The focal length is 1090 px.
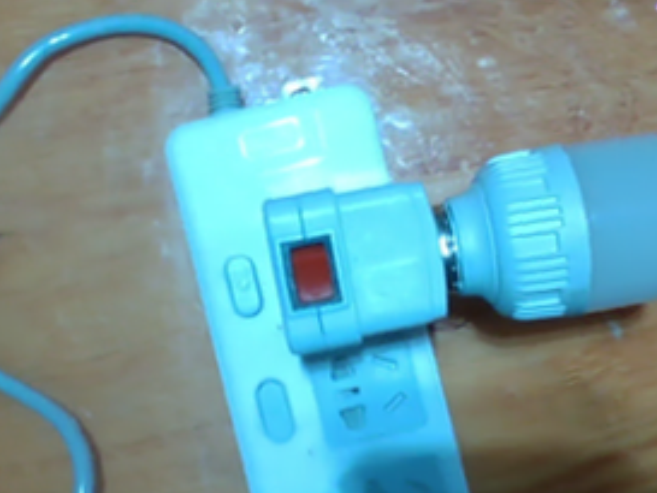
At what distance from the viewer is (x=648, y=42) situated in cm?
38.8

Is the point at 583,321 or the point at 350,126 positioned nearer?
the point at 350,126

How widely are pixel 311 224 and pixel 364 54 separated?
11.6 centimetres

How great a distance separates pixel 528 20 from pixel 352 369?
0.455ft

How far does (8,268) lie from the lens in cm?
38.6

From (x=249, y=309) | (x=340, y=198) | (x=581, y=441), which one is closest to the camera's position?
(x=340, y=198)

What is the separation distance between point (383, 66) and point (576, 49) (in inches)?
2.67

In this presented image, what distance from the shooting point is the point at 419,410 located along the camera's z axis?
1.159 feet

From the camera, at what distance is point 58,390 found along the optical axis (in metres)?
0.38

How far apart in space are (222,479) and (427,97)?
0.504 ft

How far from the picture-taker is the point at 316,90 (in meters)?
0.36

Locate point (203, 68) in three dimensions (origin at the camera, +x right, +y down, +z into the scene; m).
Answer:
(-0.044, -0.062, 0.383)

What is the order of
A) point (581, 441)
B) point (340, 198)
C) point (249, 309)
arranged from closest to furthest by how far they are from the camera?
1. point (340, 198)
2. point (249, 309)
3. point (581, 441)

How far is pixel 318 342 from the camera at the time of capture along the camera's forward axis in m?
0.30

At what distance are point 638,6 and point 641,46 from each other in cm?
1.4

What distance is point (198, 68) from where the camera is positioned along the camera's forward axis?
0.39 metres

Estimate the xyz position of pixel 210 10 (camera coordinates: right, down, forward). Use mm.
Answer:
(-42, -84, 389)

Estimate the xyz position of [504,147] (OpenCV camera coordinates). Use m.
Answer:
(0.062, -0.035, 0.387)

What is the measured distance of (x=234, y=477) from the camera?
382 millimetres

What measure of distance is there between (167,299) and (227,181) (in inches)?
2.24

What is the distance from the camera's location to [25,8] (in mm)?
390

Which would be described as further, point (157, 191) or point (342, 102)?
point (157, 191)

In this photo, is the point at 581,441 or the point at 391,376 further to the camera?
the point at 581,441
